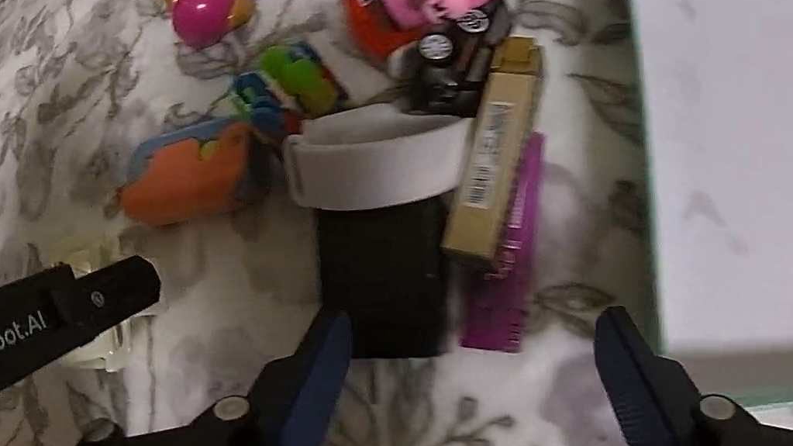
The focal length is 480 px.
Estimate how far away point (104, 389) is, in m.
0.16
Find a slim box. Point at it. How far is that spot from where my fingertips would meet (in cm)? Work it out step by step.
Where the fingertips would meet: pixel (472, 323), depth: about 12.9 cm
Slim box: pixel (511, 95), depth: about 15.5 cm
Ahead = object depth - fingertip depth = 15.5 - 12.9 = 2.6 cm
Right of the fingertips: about 1.3 cm
Down from the fingertips: about -6.9 cm
Straight-line distance = sqrt(ahead^2 + right^2 + down^2) = sqrt(2.6^2 + 1.3^2 + (-6.9)^2) = 7.5 cm
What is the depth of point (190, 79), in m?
0.21
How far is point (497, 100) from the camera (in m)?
0.15
